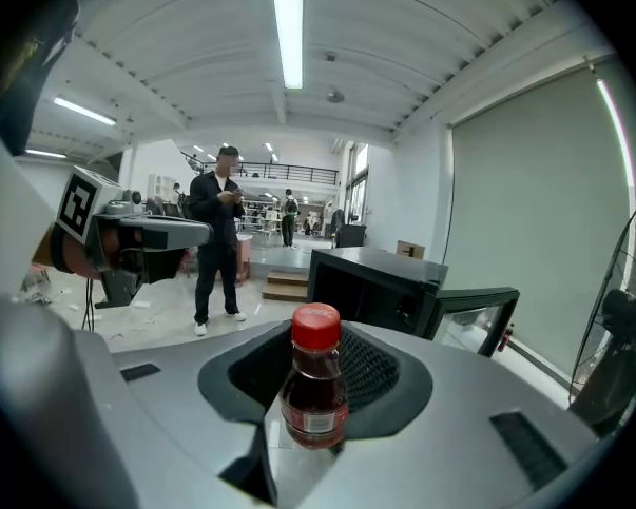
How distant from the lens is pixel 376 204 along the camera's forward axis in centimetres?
325.1

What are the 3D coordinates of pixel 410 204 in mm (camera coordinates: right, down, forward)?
(1363, -714, 2067)

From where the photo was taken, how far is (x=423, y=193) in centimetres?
178.9

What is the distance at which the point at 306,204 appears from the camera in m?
5.303

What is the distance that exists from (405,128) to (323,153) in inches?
125.87

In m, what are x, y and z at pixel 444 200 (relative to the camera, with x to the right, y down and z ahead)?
(1.510, -0.621, 1.533)

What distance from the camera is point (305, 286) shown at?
248.3 cm

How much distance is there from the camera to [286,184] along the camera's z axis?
4835 millimetres

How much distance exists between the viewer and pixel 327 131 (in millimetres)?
2226

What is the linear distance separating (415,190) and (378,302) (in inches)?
79.77

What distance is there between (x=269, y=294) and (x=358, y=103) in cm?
304.8

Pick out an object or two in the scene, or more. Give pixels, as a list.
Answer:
- ceiling strip light (287,26)

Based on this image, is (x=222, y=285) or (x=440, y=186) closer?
(x=440, y=186)

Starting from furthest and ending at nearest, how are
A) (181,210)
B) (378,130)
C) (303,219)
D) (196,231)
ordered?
(303,219)
(181,210)
(378,130)
(196,231)

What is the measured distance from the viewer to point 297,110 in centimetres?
199.7

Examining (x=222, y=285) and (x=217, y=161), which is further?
(x=222, y=285)

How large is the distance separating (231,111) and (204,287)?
2.829 meters

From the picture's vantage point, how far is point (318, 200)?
17.315 feet
